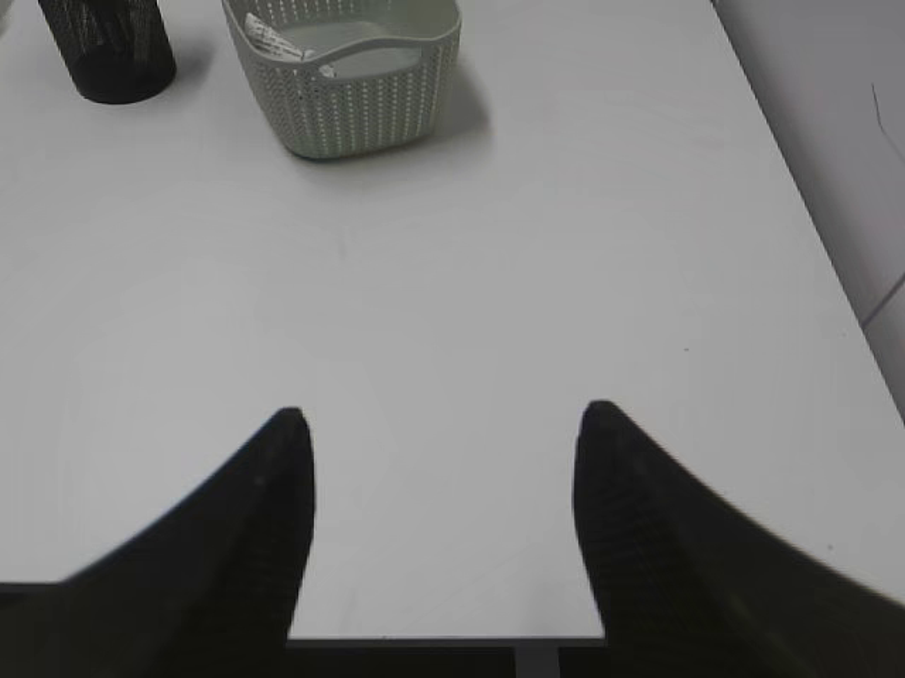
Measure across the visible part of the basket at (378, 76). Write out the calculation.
True span ~ 13.3 cm
Edges: (248, 79), (448, 79)
Span in the image = 448 - 248 = 200 px
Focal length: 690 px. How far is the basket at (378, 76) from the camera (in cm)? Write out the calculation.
Distance = focal length * true span / span in the image = 690 * 13.3 / 200 = 45.9 cm
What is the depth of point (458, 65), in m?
0.575
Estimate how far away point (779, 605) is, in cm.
6.6
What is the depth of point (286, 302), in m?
0.421
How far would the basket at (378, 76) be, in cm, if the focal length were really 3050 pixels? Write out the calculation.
Distance = focal length * true span / span in the image = 3050 * 13.3 / 200 = 202.8 cm
